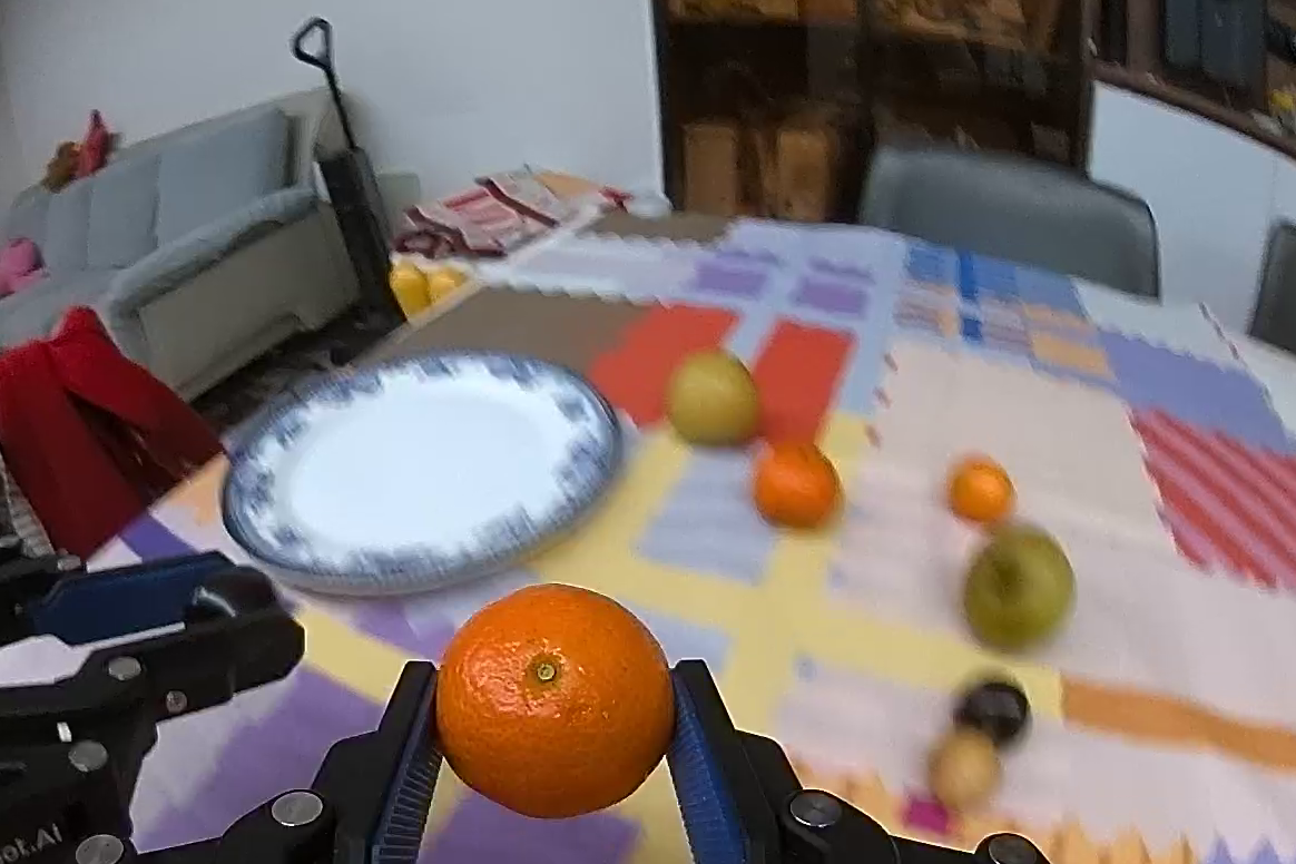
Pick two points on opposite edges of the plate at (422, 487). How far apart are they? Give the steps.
Actual span ≈ 21.6 cm
Edges: (222, 512), (626, 435)
Apparent span = √((626 - 222)² + (512 - 435)²) = 411 px
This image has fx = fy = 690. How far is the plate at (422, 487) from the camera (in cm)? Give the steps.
Depth = focal length · actual span / apparent span = 690 · 21.6 / 411 = 36.3 cm
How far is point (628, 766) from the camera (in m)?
0.10
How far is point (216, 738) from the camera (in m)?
0.24
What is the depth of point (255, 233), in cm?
175.8
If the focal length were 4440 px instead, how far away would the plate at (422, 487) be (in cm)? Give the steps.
Depth = focal length · actual span / apparent span = 4440 · 21.6 / 411 = 233.3 cm
